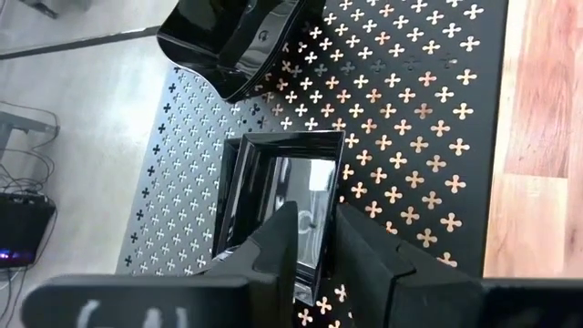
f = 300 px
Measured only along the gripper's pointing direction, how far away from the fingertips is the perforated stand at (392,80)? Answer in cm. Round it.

5 centimeters or so.

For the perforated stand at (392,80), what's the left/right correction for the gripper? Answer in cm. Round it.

4 centimeters right to line up with the perforated stand at (392,80).

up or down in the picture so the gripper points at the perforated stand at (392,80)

It's up.

